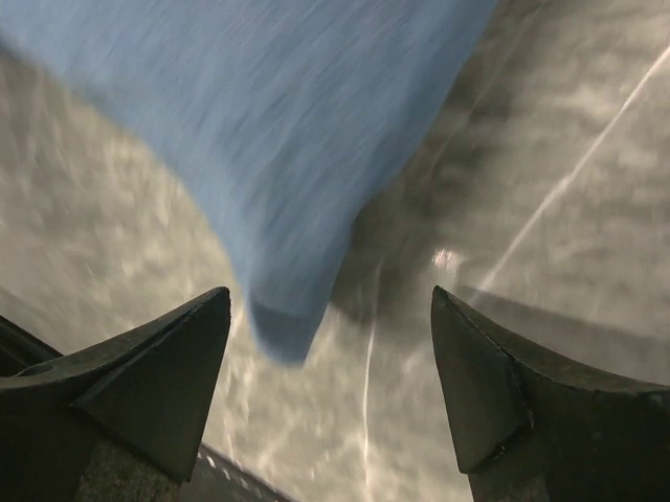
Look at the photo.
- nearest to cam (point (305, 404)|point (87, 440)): point (87, 440)
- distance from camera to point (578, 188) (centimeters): 13.6
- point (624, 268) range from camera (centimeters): 13.4
